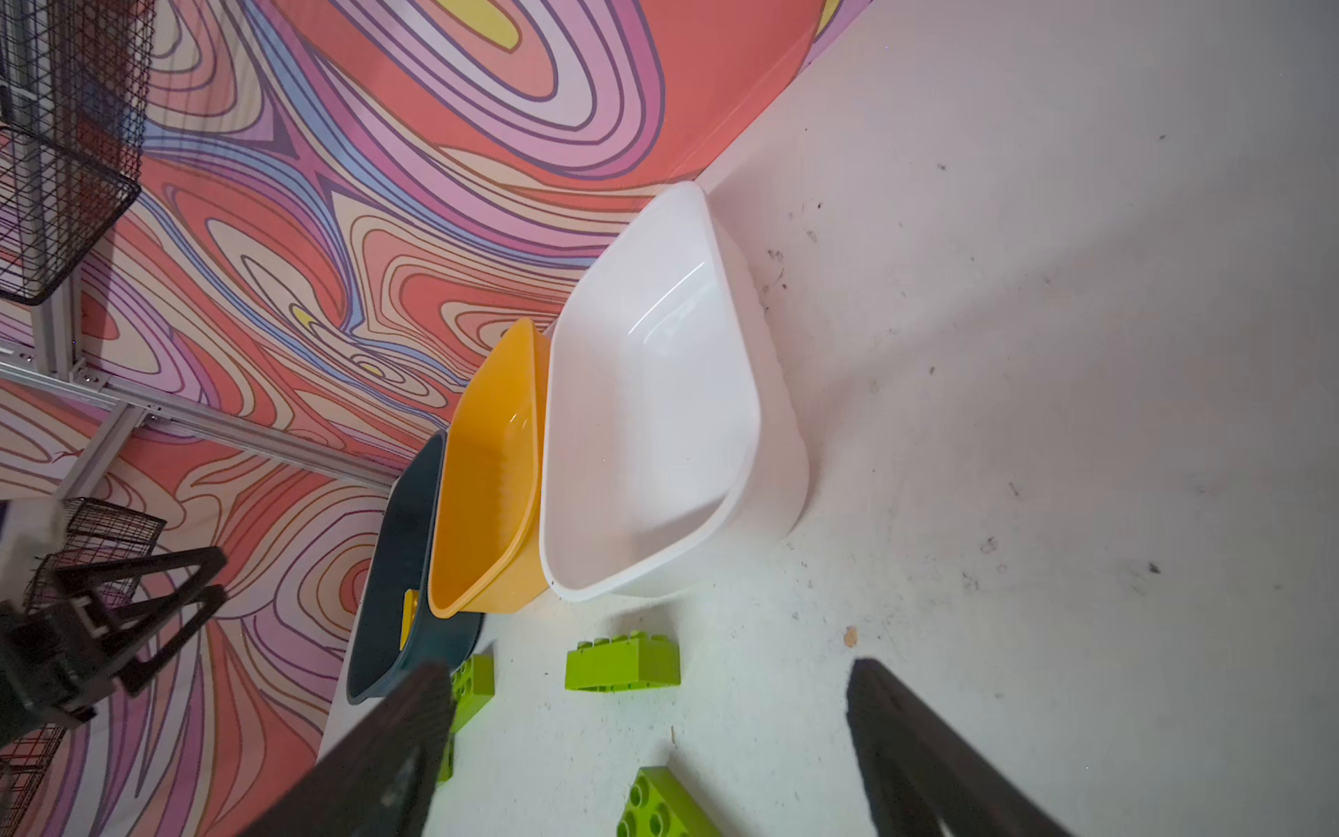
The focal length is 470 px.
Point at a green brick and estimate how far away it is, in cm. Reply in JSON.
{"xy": [471, 681], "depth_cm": 37.9}
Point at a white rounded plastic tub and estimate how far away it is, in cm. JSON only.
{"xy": [676, 460], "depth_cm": 31.2}
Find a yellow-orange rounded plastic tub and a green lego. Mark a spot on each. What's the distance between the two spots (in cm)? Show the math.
Yellow-orange rounded plastic tub: at (499, 588), depth ≈ 34.0 cm
Green lego: at (621, 664), depth ≈ 24.9 cm
Offset across the image ≈ 9.2 cm
Depth offset = 34.0 − 24.9 = 9.1 cm
Total distance = √(offset across the image² + depth offset²) = √(9.2² + 9.1²) = 12.9 cm
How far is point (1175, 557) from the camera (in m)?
0.140
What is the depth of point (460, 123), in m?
0.442
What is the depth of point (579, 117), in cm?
43.6
